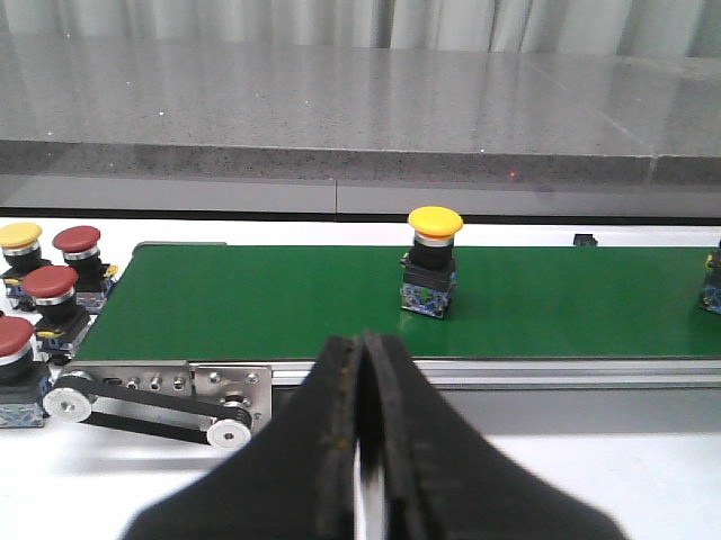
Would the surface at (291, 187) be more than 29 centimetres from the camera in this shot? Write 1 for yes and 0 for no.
1
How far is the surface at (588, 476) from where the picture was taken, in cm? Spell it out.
thirty-eight centimetres
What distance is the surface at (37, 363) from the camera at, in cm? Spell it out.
thirty-nine centimetres
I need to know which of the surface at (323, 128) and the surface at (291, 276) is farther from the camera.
the surface at (323, 128)
